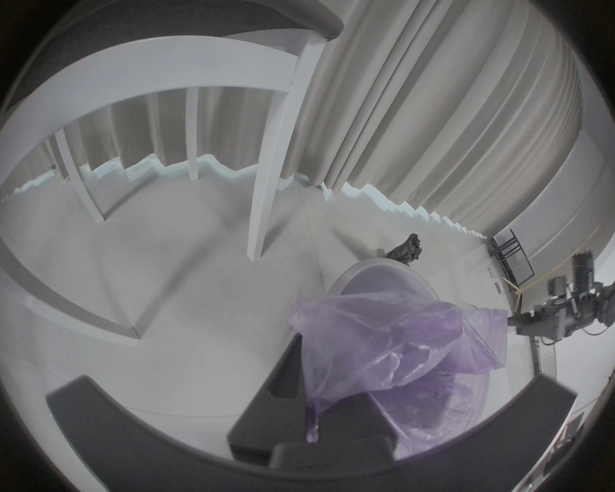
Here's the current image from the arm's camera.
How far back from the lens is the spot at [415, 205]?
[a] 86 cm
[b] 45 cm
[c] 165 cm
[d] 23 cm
a

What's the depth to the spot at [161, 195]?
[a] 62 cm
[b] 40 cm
b

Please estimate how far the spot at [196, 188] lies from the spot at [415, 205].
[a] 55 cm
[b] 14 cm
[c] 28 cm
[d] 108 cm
d

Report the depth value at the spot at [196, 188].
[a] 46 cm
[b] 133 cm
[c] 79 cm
a

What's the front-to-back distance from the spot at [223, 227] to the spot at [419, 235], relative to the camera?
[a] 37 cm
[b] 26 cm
a

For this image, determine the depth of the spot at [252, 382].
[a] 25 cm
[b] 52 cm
a

